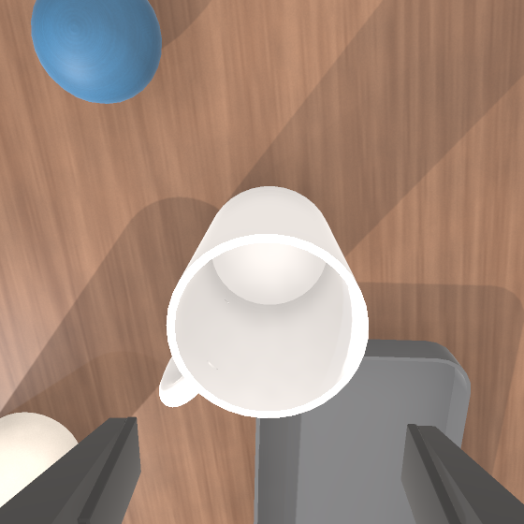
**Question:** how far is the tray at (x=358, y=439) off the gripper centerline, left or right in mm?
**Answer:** Right: 57mm

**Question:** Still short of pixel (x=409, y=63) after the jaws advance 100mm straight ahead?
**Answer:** Yes

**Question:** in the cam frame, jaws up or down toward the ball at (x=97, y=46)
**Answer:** Up

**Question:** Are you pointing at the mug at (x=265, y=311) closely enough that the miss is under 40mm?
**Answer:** Yes

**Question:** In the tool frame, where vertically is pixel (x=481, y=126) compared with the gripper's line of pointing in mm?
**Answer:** Up: 77mm

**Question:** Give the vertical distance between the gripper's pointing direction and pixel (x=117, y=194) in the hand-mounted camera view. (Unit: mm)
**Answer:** Up: 40mm

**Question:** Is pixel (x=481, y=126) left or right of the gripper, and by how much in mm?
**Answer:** Right: 111mm

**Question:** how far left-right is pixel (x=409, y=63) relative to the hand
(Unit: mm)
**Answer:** Right: 69mm

